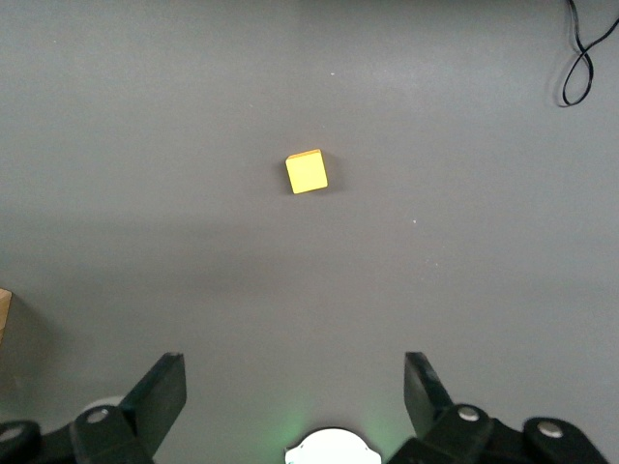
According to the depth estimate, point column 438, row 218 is 59.9 centimetres from the camera.
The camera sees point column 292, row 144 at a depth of 56.8 centimetres.
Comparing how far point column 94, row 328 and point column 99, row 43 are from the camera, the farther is point column 94, row 328.
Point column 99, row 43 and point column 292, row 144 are 31.0 centimetres apart.
